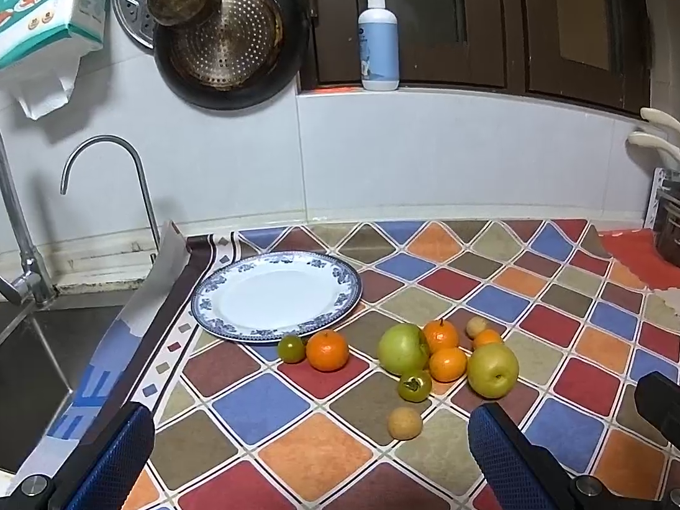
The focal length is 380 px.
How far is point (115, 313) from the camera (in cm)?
54.1
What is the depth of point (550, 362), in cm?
34.6
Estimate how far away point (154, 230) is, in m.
0.529
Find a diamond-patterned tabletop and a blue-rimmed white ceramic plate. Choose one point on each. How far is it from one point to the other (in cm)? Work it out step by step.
Diamond-patterned tabletop: at (315, 452), depth ≈ 29.0 cm
Blue-rimmed white ceramic plate: at (276, 295), depth ≈ 50.2 cm
Offset across the image ≈ 13.6 cm
Depth offset = 50.2 − 29.0 = 21.2 cm
Distance = √(offset across the image² + depth offset²) = √(13.6² + 21.2²) = 25.2 cm
